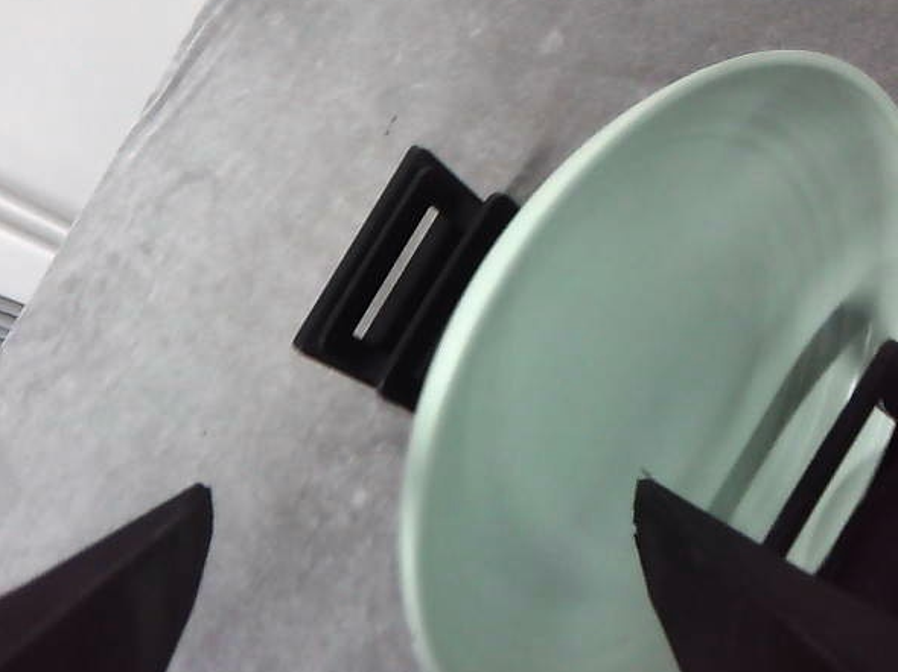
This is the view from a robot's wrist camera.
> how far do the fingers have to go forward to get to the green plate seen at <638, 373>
Around 7.6 cm.
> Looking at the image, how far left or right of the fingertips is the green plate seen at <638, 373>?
Right: 6.1 cm.
